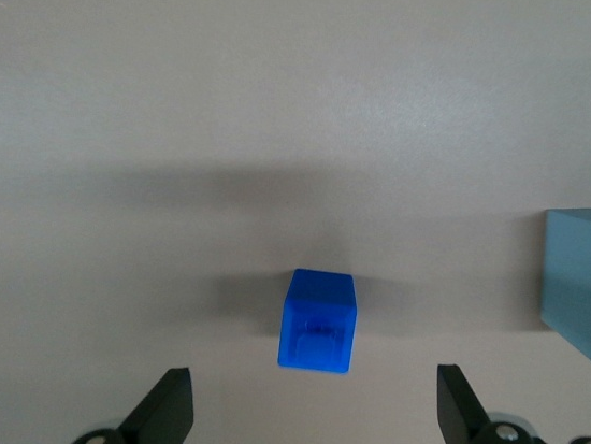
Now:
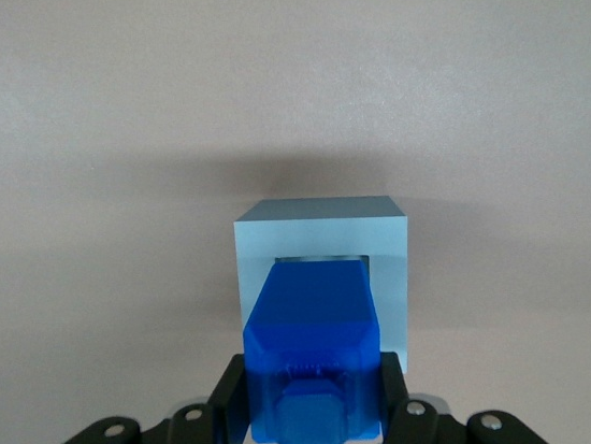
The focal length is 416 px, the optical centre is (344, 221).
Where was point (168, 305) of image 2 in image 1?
[449, 310]
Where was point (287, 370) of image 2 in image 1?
moved
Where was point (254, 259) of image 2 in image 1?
out of view
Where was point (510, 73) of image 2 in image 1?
out of view
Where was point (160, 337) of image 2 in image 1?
[438, 339]
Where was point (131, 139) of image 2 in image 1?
[436, 154]
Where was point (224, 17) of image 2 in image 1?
[534, 45]
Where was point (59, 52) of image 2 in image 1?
[381, 73]
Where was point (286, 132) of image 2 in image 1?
[577, 150]
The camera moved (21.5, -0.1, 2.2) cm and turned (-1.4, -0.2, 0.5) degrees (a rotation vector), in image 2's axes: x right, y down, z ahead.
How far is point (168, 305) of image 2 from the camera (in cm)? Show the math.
Same point in image 1: (449, 310)
Lens distortion: small
With the camera's turn undone = (449, 310) rotated by (1.4, 0.2, -0.5) degrees = (451, 299)
Parallax in x = 451 - 168 = 283 px
Pixels from centre = 451 - 344 = 107 px
Depth = (focal length * move right - pixels from centre * move ahead) / parallax = (416 * 21.5 - 107 * 2.2) / 283 = (8944 - 235.4) / 283 = 8708.6 / 283 = 30.8 cm
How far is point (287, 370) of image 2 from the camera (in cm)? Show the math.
Same point in image 1: it moved, so can't triangulate
Estimated depth: about 13.6 cm
